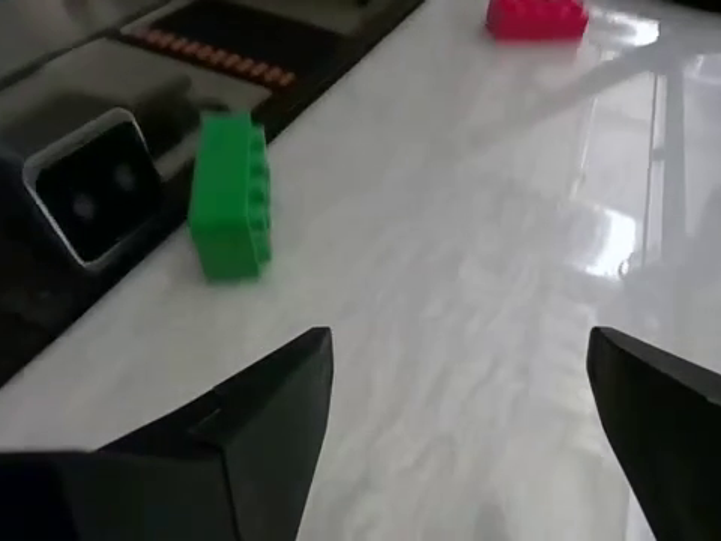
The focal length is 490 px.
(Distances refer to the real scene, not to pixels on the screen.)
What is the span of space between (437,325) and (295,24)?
2534 mm

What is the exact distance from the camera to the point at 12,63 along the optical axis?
2.03 m

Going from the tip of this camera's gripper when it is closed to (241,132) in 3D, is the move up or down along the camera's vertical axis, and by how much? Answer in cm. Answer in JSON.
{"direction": "up", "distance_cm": 7.4}

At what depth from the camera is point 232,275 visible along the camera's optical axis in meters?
0.19

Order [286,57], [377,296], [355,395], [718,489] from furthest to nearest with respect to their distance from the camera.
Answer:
[286,57] → [377,296] → [355,395] → [718,489]

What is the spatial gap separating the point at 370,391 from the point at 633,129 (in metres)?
0.23

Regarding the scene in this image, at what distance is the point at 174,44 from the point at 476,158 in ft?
7.67

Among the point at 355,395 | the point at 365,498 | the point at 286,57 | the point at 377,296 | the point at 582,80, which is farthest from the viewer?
the point at 286,57

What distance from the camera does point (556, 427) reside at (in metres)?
0.16

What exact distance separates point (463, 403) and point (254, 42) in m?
2.41

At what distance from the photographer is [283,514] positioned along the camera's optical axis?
8.3 centimetres

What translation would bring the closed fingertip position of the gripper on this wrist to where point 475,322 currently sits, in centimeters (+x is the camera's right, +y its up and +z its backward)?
(2.3, -0.1, -7.6)

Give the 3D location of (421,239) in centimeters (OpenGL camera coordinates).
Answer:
(2.7, 1.3, -21.2)

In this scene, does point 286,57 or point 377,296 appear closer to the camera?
point 377,296

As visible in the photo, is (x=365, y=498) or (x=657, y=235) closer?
(x=365, y=498)

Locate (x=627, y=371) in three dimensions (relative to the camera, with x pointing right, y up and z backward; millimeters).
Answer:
(49, -19, -85)

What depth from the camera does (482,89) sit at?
0.994 feet

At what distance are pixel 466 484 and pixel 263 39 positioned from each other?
8.017 ft

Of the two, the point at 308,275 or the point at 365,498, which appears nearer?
the point at 365,498

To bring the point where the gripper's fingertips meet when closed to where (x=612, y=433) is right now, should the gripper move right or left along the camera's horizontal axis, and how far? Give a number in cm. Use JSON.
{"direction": "right", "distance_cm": 2.8}

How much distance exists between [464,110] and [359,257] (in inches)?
5.35

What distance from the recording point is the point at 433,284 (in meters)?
0.20

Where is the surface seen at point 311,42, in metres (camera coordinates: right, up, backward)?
(-0.219, 1.039, -2.257)

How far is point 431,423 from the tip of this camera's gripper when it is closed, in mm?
58

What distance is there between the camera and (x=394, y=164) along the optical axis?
0.810 feet

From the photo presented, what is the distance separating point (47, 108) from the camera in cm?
16.7

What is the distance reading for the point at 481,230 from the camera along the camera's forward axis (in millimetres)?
217
